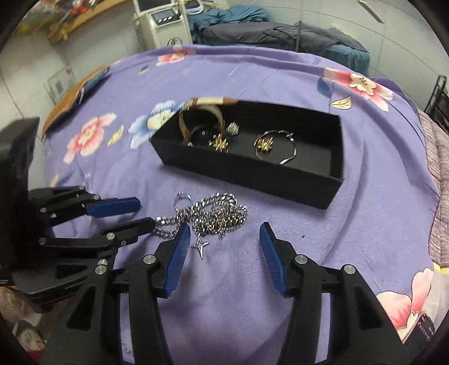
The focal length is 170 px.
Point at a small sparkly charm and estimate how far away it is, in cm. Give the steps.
Position in the image: (219, 143)
Edge pixels: (212, 137), (227, 149)
Size in the image = √((227 - 212)² + (149 - 137)²) = 19 px
Physical size ≈ 2.3 cm
Distance from the camera = focal length × physical size / size in the image = 170 × 2.3 / 19 = 20.6 cm
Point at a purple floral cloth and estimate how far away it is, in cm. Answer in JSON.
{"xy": [225, 313], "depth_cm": 10.0}
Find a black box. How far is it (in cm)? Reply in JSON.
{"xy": [311, 179], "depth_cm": 11.5}
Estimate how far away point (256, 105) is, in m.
0.185
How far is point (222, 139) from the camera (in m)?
0.204
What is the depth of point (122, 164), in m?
0.221
